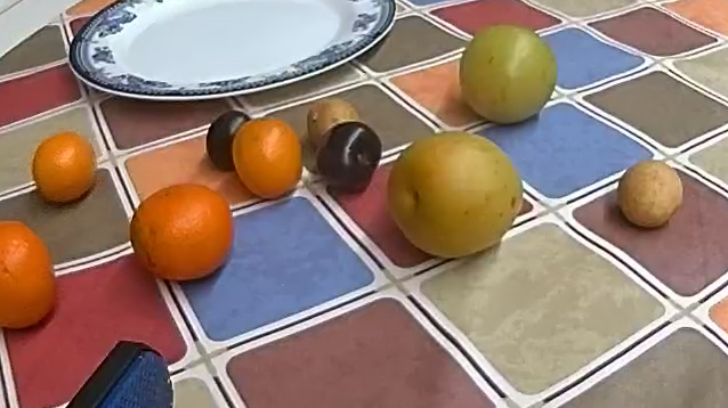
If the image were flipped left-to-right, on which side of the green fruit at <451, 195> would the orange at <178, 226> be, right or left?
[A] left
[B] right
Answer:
B
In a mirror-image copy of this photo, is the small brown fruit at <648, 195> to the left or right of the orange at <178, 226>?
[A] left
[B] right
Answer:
A
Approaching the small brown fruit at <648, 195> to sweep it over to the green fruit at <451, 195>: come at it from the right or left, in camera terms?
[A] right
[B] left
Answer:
A
